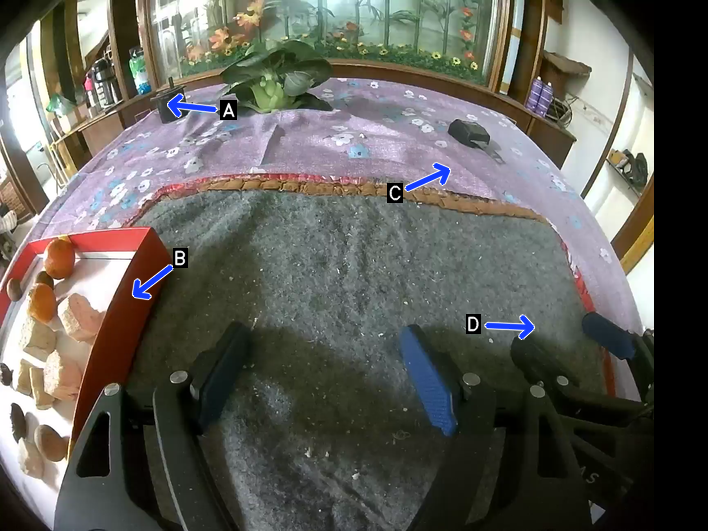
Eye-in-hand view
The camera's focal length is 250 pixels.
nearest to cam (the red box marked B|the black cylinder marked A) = red box
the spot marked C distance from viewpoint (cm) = 20.5
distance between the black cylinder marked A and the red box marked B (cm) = 41.9
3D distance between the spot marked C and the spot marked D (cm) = 15.8
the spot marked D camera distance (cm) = 11.6
